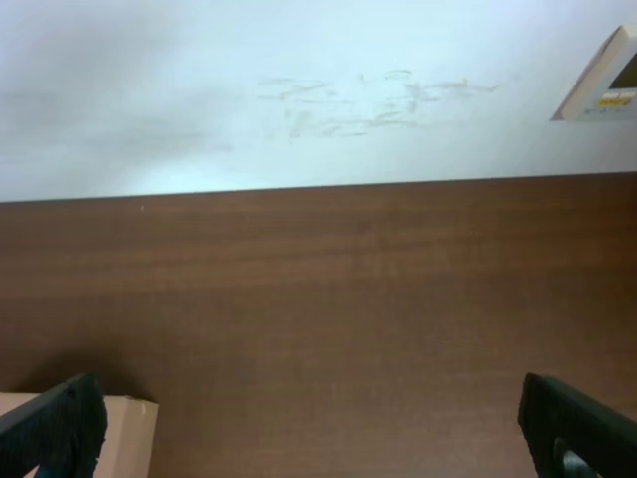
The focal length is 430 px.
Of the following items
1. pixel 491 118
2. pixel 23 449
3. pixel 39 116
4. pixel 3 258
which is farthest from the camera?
pixel 3 258

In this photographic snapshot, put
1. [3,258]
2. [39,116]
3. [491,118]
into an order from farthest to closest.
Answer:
[3,258] > [491,118] > [39,116]

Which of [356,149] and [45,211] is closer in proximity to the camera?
[356,149]

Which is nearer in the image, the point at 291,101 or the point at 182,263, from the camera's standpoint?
the point at 291,101

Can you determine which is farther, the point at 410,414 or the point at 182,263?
the point at 182,263

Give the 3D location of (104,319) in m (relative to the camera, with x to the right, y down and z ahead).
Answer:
(-0.275, 0.103, 0.550)

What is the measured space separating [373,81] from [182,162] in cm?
27.1

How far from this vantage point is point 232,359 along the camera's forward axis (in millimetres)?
531

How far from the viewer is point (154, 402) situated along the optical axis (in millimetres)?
507

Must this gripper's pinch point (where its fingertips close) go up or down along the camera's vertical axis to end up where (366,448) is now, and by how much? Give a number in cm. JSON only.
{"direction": "down", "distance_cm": 20.4}

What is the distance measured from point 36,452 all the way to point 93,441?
0.019 meters

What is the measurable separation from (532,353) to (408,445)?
199 millimetres

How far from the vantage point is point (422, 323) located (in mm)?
558

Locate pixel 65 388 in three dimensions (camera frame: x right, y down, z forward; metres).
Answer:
(-0.048, 0.028, 0.081)

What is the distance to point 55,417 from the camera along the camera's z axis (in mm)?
76

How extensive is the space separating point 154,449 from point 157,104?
0.388 metres

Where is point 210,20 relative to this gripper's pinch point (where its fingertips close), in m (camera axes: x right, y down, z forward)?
(-0.098, -0.233, 0.294)

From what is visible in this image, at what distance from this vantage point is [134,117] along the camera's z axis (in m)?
0.489

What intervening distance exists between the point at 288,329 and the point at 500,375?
0.270m

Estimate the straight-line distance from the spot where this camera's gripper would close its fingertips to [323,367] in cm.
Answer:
45.2

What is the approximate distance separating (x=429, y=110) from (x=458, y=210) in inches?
7.04

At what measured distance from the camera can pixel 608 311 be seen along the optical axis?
572 millimetres

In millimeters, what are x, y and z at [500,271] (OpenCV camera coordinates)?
(252, 45, 593)

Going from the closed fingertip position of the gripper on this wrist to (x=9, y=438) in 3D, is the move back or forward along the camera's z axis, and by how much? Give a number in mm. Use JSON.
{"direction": "back", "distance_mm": 29}

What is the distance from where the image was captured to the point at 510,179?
663mm

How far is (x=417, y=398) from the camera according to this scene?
20.31 inches

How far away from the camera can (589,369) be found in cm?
53.7
